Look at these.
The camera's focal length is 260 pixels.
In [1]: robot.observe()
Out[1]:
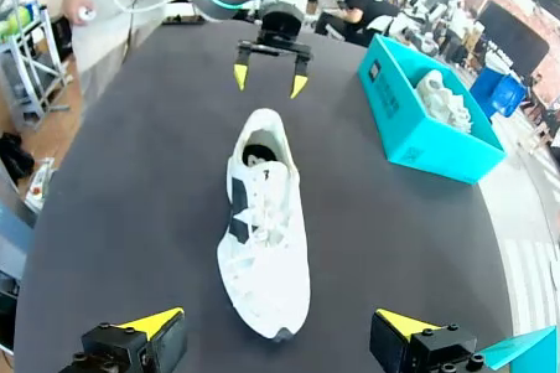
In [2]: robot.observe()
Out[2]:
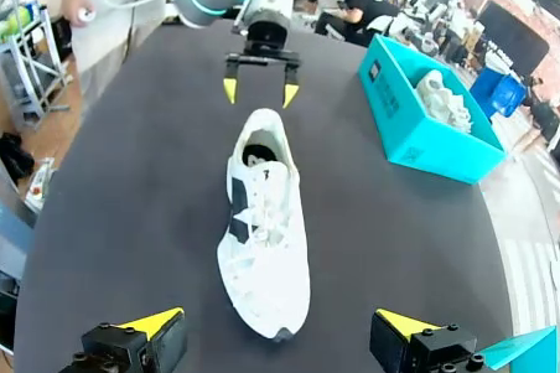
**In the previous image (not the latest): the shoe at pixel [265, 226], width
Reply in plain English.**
I'd say 9.2 centimeters.

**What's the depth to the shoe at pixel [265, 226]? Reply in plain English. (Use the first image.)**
Roughly 29.1 centimeters from the viewpoint.

